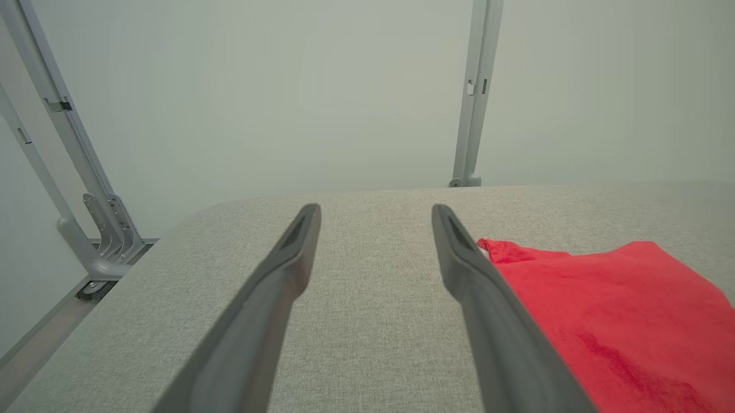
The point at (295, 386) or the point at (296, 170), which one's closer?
the point at (295, 386)
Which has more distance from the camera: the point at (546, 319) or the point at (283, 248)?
the point at (546, 319)
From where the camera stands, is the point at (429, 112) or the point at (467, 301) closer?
the point at (467, 301)
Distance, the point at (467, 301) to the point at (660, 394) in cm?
approx. 20.9 cm
